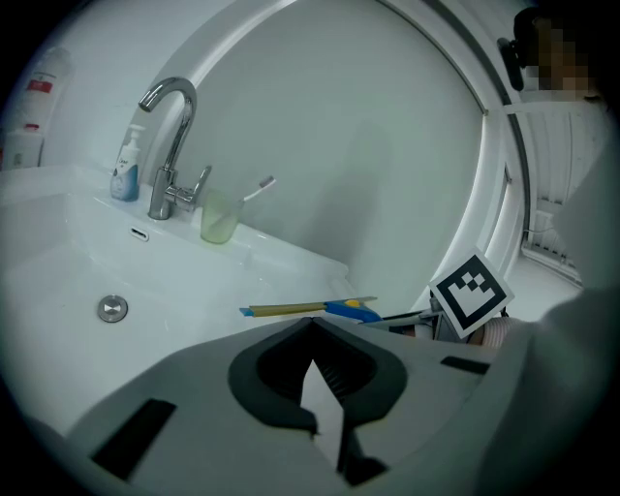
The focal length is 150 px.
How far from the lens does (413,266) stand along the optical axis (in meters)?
0.714

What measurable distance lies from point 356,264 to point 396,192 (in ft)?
1.183

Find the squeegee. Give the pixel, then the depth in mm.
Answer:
(319, 308), 215 mm

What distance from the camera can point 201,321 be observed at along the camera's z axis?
0.734 feet

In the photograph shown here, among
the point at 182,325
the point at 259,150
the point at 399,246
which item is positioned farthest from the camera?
the point at 399,246

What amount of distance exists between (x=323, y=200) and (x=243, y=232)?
0.957ft

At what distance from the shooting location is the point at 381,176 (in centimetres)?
51.3

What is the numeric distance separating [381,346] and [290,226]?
465mm

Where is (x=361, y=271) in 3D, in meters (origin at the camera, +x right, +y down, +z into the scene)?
(0.231, 0.103, 0.631)

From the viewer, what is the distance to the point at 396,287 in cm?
72.7

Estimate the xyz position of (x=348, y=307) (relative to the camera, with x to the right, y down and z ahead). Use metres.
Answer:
(0.061, 0.095, 0.222)

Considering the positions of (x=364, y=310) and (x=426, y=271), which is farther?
(x=426, y=271)

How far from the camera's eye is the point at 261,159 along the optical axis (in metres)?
0.410

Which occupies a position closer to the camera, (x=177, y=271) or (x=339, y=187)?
(x=177, y=271)

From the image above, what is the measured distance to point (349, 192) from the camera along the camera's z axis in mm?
507

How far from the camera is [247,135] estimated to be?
37.5 centimetres

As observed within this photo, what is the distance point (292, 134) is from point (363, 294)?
2.421 ft

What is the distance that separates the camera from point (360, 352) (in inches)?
2.38

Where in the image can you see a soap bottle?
(122,174)
